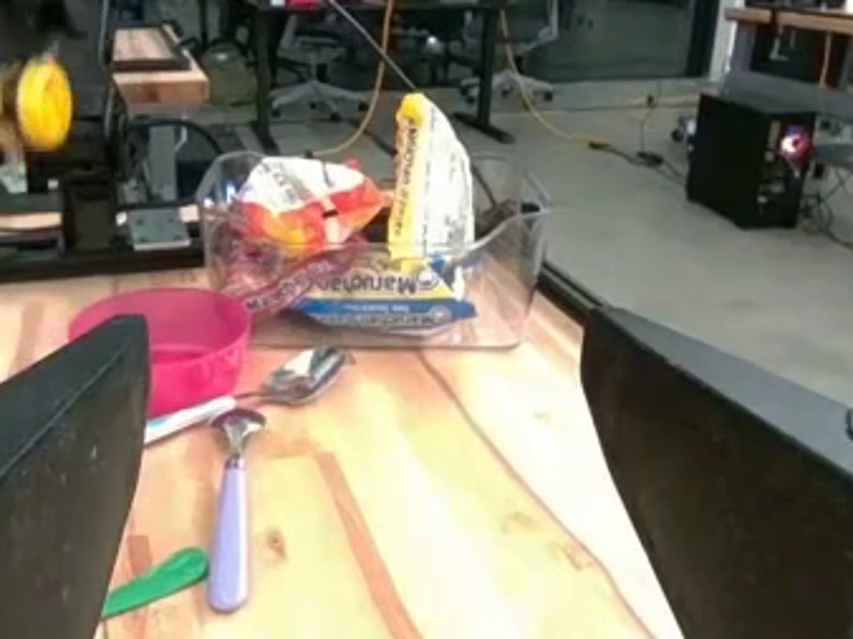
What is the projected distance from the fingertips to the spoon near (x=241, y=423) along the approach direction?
32.2cm.
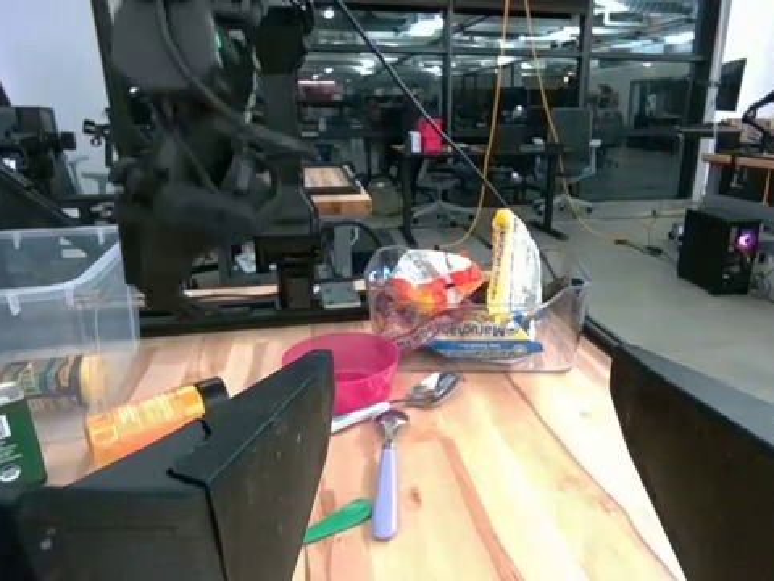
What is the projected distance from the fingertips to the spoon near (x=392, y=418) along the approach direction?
32.3cm.
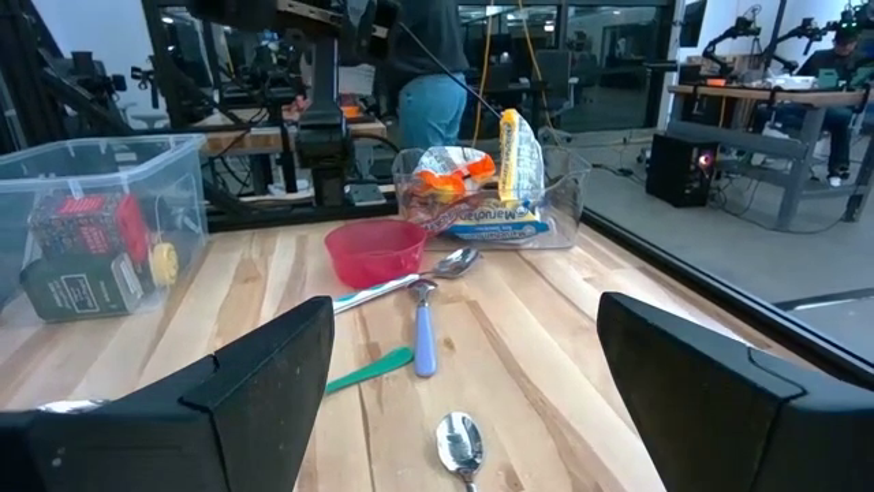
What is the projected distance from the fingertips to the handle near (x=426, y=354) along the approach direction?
22.4cm.
